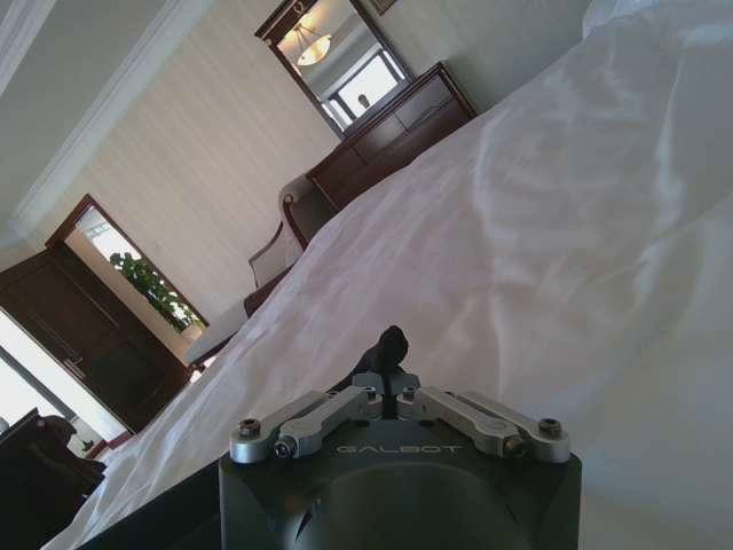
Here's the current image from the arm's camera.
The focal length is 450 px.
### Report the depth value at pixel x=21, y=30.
Depth: 2581 millimetres.

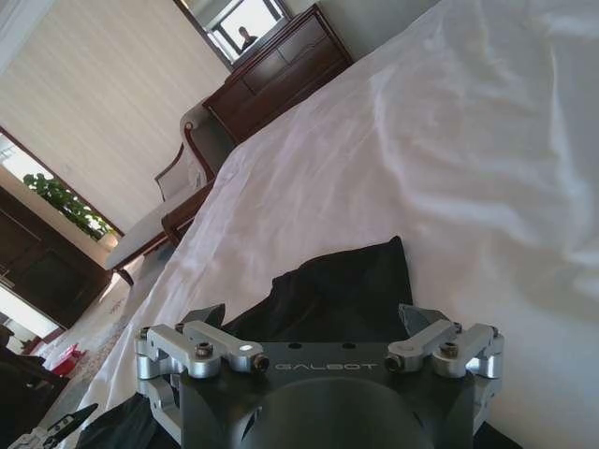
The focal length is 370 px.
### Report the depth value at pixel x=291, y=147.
Depth: 960 millimetres.

